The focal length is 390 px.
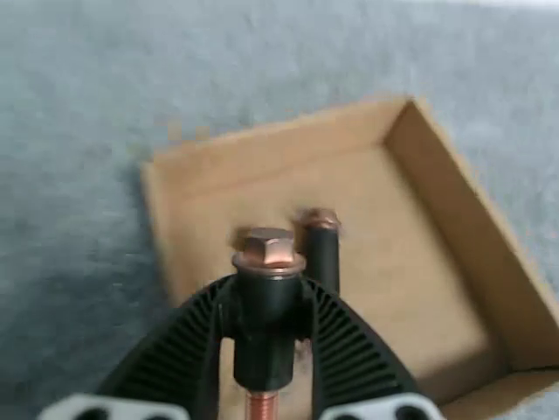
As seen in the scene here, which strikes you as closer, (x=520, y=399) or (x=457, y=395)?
(x=520, y=399)

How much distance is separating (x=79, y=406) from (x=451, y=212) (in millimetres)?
201

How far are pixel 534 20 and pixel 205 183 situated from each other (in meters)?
0.336

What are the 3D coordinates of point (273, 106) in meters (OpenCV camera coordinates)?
(-0.011, -0.072, 0.271)

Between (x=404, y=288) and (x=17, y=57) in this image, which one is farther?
(x=17, y=57)

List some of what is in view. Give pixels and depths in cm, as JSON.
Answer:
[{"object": "cardboard box", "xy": [437, 219], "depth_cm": 23.5}, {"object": "black sleeve", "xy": [265, 306], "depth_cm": 10.9}]

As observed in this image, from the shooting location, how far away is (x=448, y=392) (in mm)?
192

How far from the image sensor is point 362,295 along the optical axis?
0.211 metres

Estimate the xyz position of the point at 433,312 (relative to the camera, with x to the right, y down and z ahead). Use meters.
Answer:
(0.077, 0.054, 0.211)

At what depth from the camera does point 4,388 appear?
17.4cm

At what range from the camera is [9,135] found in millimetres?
238

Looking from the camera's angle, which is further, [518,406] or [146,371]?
[518,406]

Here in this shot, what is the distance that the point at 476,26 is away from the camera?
1.111 ft

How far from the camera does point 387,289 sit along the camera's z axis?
21.4cm

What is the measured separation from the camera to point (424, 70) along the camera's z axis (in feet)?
1.002

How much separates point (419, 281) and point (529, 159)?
13.1cm

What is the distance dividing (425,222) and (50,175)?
0.726 ft

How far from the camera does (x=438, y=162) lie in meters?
0.223
